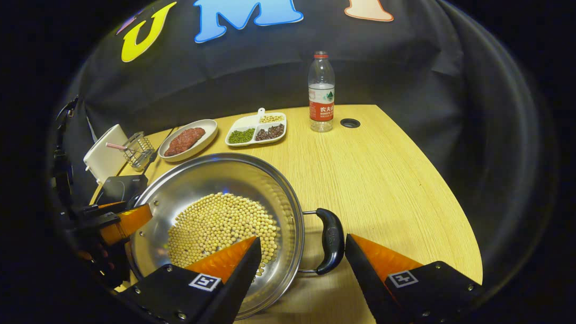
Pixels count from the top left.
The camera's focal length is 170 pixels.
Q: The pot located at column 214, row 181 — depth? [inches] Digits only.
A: 10.7
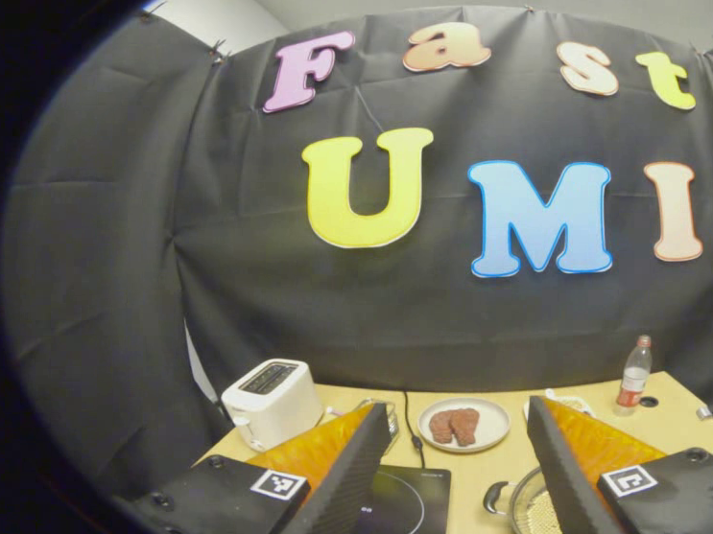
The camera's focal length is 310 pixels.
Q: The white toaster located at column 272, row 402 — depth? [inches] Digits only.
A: 23.0
